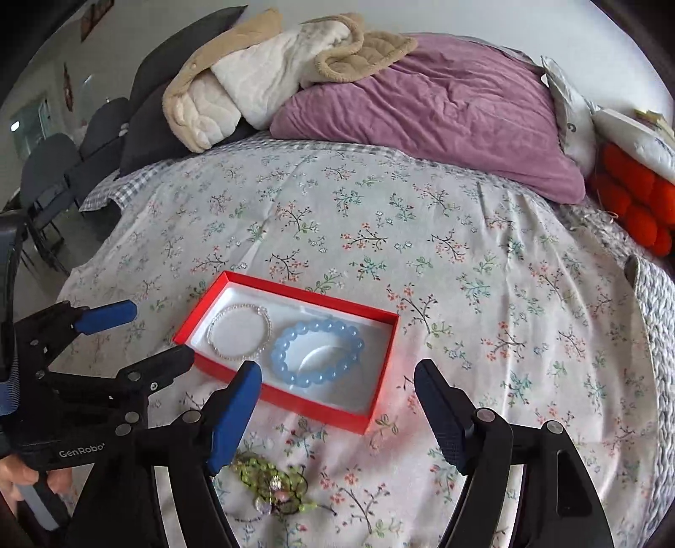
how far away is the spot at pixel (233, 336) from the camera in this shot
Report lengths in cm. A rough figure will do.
22 centimetres
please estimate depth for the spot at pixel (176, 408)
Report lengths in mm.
202 millimetres
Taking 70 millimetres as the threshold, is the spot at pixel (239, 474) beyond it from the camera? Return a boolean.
true
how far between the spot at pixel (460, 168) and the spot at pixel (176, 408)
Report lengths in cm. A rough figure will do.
62 centimetres
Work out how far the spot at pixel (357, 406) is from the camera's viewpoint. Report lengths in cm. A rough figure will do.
18 centimetres
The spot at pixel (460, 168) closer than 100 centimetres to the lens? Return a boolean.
true
